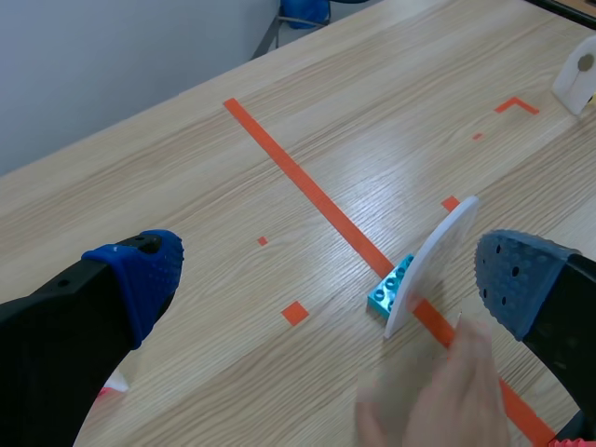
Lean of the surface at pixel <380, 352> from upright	90°
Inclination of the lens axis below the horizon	57°
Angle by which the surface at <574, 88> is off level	89°
